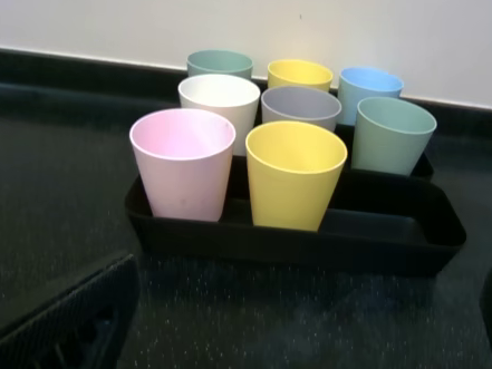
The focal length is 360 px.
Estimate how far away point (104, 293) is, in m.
0.08
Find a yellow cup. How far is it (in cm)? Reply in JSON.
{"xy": [297, 152], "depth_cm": 30.5}
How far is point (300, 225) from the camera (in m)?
0.28
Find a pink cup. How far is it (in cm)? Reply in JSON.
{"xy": [181, 136], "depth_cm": 29.9}
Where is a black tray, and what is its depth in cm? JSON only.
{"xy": [377, 224], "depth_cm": 33.8}
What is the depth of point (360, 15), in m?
0.44
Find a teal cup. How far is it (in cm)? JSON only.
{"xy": [379, 138], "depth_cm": 32.9}
